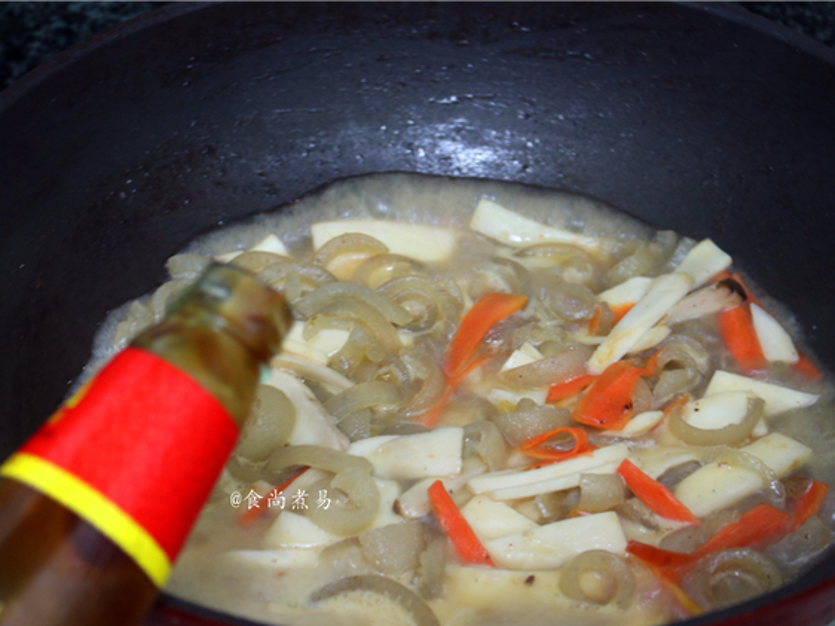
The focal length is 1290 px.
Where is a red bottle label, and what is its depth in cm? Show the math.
Position in the image: (132, 455)
Edge pixels: (46, 494), (228, 414)
Span in the image = sqrt((228 - 46)^2 + (494 - 414)^2) = 199 px
Actual span ≈ 4.8 cm
Depth = focal length * actual span / span in the image = 1290 * 4.8 / 199 = 31.1 cm
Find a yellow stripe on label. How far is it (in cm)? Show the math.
Position in the image: (91, 510)
Edge pixels: (14, 454), (170, 568)
Span in the image = sqrt((170 - 14)^2 + (568 - 454)^2) = 193 px
Actual span ≈ 4.7 cm
Depth = focal length * actual span / span in the image = 1290 * 4.7 / 193 = 31.4 cm
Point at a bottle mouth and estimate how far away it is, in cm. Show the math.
Position in the image: (241, 307)
Edge pixels: (196, 280), (286, 333)
Span in the image = sqrt((286 - 196)^2 + (333 - 280)^2) = 104 px
Actual span ≈ 2.6 cm
Depth = focal length * actual span / span in the image = 1290 * 2.6 / 104 = 32.2 cm
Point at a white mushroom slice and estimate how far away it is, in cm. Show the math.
Position in the image: (548, 475)
Edge pixels: (474, 492), (629, 454)
Span in the image = sqrt((629 - 474)^2 + (492 - 454)^2) = 160 px
Actual span ≈ 6.2 cm
Depth = focal length * actual span / span in the image = 1290 * 6.2 / 160 = 50.0 cm
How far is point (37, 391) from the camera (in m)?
0.543
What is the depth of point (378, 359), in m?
0.562
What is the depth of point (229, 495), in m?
0.498
